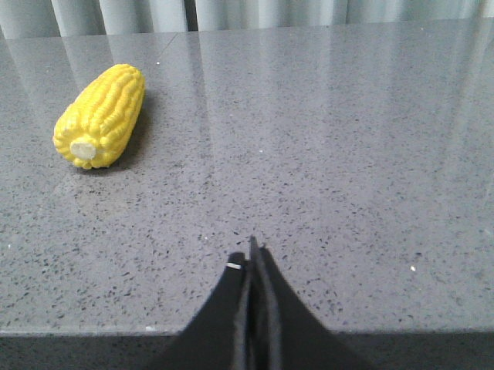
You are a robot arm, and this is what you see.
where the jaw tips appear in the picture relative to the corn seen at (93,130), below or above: below
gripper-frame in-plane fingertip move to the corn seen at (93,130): 11.0cm to the left and 0.7cm up
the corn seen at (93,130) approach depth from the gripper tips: 16.3cm
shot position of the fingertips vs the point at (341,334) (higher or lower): higher
